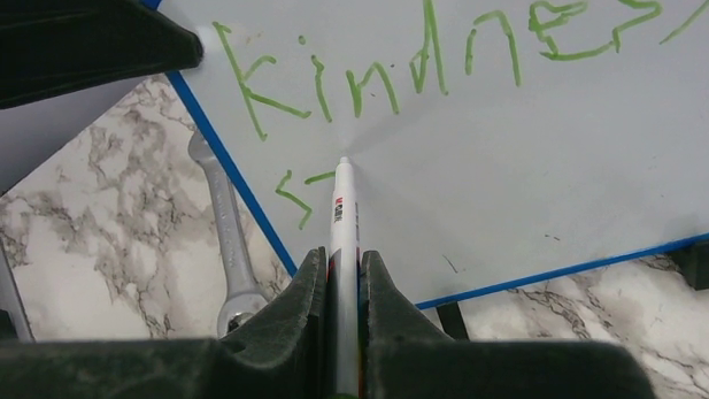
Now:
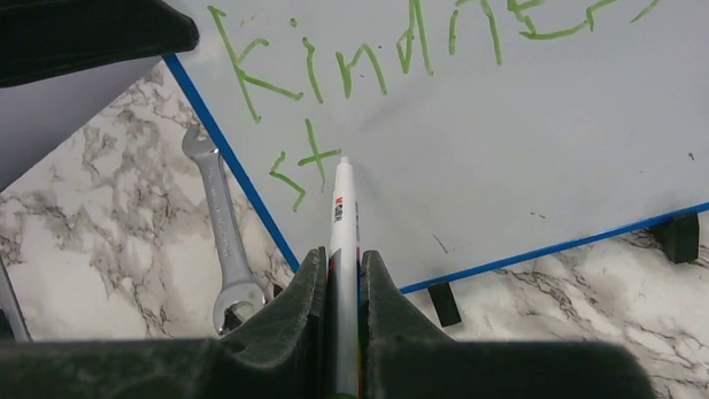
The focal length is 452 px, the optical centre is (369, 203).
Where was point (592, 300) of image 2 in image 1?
[606, 323]
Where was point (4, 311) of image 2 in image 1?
[8, 313]
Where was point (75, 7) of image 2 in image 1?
[73, 25]
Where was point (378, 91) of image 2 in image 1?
[389, 110]
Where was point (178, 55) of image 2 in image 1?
[182, 72]
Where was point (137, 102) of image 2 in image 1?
[144, 102]
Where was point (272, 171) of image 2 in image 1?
[278, 189]
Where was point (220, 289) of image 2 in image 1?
[224, 298]
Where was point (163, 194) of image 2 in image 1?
[169, 199]
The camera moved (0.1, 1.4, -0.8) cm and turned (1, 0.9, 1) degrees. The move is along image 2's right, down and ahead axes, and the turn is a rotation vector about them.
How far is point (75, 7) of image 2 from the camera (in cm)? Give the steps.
In image 1: (73, 25)
Lens distortion: small
Corrected for the turn = (73, 25) rotated by (-1, -0.9, -1) degrees = (62, 37)
Disparity in y = 37 - 7 = 30 px
Pixels from centre = 37 - 203 = -166 px
Depth = (focal length * move down - pixels from centre * move ahead) / disparity = (452 * 1.4 - (-166) * (-0.8)) / 30 = (632.8 - 132.8) / 30 = 500 / 30 = 16.7 cm
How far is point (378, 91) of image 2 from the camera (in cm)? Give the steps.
In image 1: (389, 110)
Lens distortion: small
Corrected for the turn = (389, 110) rotated by (-1, -0.9, -1) degrees = (380, 118)
Disparity in y = 118 - 91 = 27 px
Pixels from centre = 118 - 203 = -85 px
Depth = (focal length * move down - pixels from centre * move ahead) / disparity = (452 * 1.4 - (-85) * (-0.8)) / 27 = (632.8 - 68) / 27 = 564.8 / 27 = 20.9 cm
